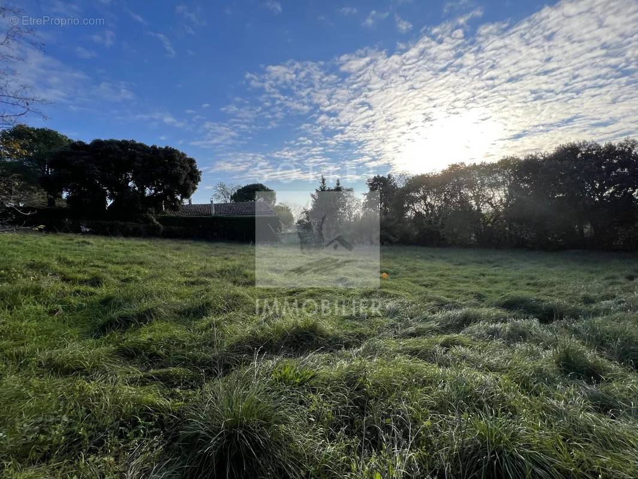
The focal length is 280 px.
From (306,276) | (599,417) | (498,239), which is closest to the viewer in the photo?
(599,417)

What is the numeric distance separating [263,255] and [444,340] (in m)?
8.08

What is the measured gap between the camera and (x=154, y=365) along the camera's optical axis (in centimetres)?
252

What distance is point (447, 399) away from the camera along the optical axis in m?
1.91

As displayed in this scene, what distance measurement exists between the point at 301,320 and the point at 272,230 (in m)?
14.8

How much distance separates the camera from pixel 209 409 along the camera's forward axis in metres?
1.68

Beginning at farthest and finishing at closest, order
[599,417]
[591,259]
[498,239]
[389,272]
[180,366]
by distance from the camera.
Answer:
1. [498,239]
2. [591,259]
3. [389,272]
4. [180,366]
5. [599,417]

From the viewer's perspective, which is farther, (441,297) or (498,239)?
(498,239)

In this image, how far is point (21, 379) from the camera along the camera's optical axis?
2.00 meters

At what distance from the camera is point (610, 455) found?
143cm

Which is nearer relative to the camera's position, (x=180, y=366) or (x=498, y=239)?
(x=180, y=366)

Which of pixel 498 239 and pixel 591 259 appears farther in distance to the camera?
pixel 498 239

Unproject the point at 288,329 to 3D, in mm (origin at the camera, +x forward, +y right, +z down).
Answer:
(3162, -340, 1006)

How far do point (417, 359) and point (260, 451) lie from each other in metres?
1.68

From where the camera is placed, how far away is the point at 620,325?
120 inches

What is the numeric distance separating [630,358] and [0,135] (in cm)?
636

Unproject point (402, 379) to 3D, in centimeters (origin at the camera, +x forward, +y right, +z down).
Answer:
(217, 64, 108)

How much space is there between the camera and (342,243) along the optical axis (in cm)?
1560

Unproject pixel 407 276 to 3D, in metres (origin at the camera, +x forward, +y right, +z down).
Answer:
(7.46, 2.34, 0.99)

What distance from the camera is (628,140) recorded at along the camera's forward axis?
1125cm

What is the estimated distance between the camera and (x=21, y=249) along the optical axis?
19.7 ft

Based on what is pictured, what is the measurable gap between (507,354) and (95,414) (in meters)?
3.32

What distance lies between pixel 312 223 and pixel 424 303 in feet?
42.2
